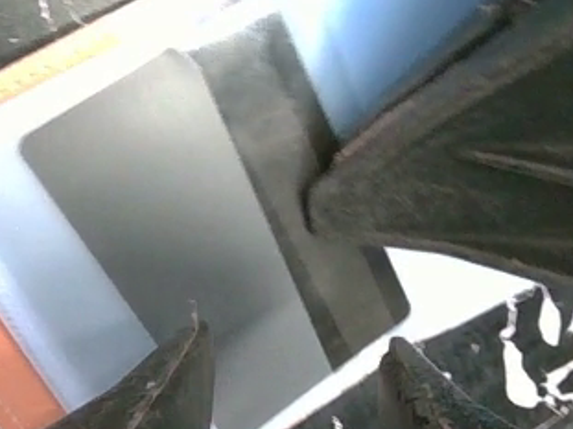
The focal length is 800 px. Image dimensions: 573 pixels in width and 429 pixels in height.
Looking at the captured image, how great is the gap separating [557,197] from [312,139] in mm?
50

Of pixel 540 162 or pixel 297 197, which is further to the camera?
pixel 297 197

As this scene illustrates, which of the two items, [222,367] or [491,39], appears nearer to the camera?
[491,39]

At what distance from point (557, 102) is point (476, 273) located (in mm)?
72

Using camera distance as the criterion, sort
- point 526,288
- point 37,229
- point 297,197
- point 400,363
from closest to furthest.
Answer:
point 400,363 < point 37,229 < point 297,197 < point 526,288

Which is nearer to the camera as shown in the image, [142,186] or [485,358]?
[142,186]

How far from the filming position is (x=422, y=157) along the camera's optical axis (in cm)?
14.7

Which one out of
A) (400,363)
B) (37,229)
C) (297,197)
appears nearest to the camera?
(400,363)

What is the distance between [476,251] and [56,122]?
0.082 meters

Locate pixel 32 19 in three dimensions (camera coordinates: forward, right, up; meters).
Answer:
(0.146, -0.046, 0.035)

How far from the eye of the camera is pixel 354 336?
185 millimetres

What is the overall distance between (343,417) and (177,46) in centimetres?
10.5

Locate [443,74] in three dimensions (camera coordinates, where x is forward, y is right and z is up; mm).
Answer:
(153, 30, 27)

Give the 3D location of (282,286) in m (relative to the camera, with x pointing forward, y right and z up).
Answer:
(0.172, -0.001, -0.016)

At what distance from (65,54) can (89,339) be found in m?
0.054

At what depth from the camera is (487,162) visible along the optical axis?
0.141 metres

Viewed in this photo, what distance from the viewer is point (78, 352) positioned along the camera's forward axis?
156 mm

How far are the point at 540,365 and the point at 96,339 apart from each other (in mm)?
136

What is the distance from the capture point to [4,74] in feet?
0.475

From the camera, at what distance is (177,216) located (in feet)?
0.517

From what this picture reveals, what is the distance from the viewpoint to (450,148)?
14.4cm

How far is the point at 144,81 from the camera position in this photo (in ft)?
0.492

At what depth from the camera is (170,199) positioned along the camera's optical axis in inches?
6.16
